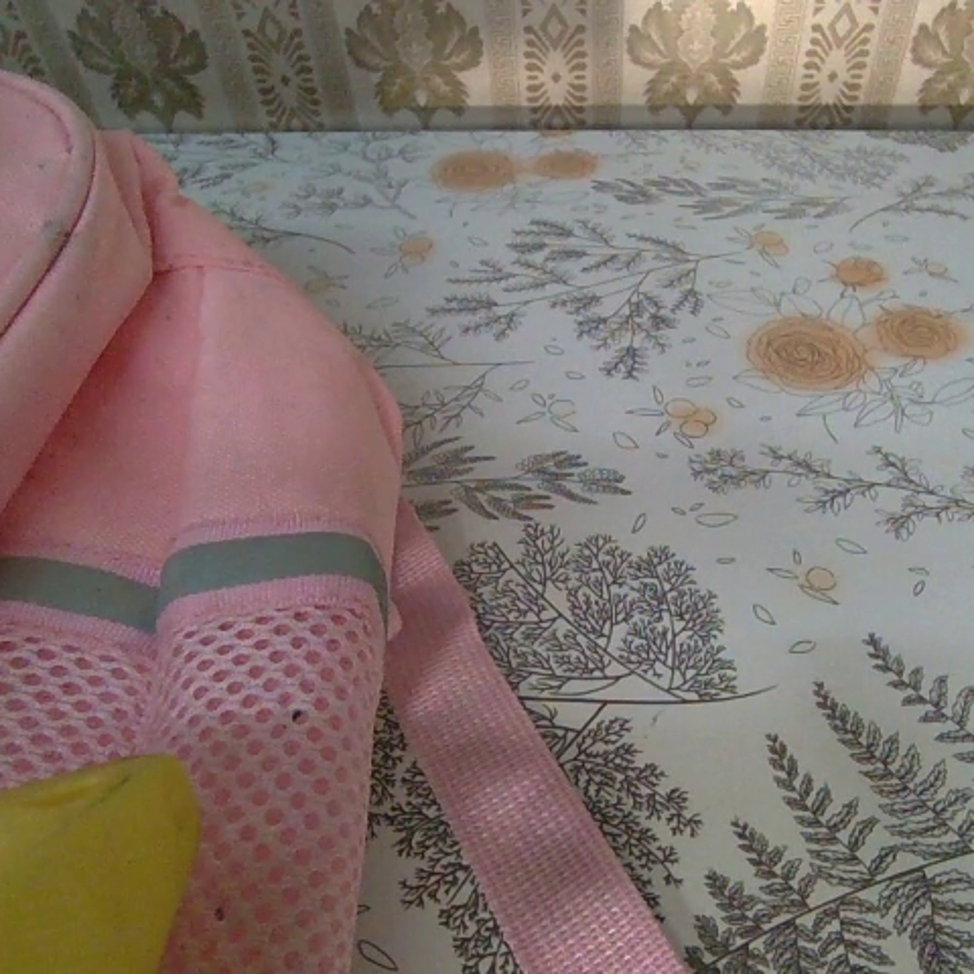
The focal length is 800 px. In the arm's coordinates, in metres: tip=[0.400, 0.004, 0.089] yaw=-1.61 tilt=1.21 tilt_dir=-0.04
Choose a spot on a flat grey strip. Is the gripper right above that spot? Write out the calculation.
Flat grey strip: at (171, 579)
Where the gripper would land: (595, 954)
Error right in the picture ≈ -0.067 m
Error up in the picture ≈ 0.039 m
Picture right, in the arm's axes = (cos(yaw), sin(yaw)) = (cos(-1.61), sin(-1.61)) = (-0.039, -0.999)
Picture up, in the arm's axes = (-sin(yaw), cos(yaw)) = (0.999, -0.039)
Move = error right · picture right + error up · picture up = -0.067 · (-0.039, -0.999) + 0.039 · (0.999, -0.039) = (0.042, 0.065) m
Target = tip + move = (0.400, 0.004) + (0.042, 0.065) = (0.442, 0.069) m
Length of the move = √(0.042² + 0.065²) = 0.077 m
Lined up (within 0.02 m)? 0.077 ≥ 0.02, so no
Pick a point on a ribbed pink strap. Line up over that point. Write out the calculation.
Ribbed pink strap: at (516, 794)
Where the gripper would land: (595, 954)
Error right in the picture ≈ -0.016 m
Error up in the picture ≈ 0.030 m
Picture right, in the arm's axes = (cos(yaw), sin(yaw)) = (cos(-1.61), sin(-1.61)) = (-0.039, -0.999)
Picture up, in the arm's axes = (-sin(yaw), cos(yaw)) = (0.999, -0.039)
Move = error right · picture right + error up · picture up = -0.016 · (-0.039, -0.999) + 0.030 · (0.999, -0.039) = (0.031, 0.015) m
Target = tip + move = (0.400, 0.004) + (0.031, 0.015) = (0.431, 0.019) m
Length of the move = √(0.031² + 0.015²) = 0.034 m
Lined up already (within 0.02 m)? 0.034 ≥ 0.02, so no
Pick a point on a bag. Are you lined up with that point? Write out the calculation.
Bag: at (171, 467)
Where the gripper would land: (595, 954)
Error right in the picture ≈ -0.077 m
Error up in the picture ≈ 0.067 m
Picture right, in the arm's axes = (cos(yaw), sin(yaw)) = (cos(-1.61), sin(-1.61)) = (-0.039, -0.999)
Picture up, in the arm's axes = (-sin(yaw), cos(yaw)) = (0.999, -0.039)
Move = error right · picture right + error up · picture up = -0.077 · (-0.039, -0.999) + 0.067 · (0.999, -0.039) = (0.070, 0.074) m
Target = tip + move = (0.400, 0.004) + (0.070, 0.074) = (0.470, 0.078) m
Length of the move = √(0.070² + 0.074²) = 0.102 m
Lined up (within 0.02 m)? 0.102 ≥ 0.02, so no
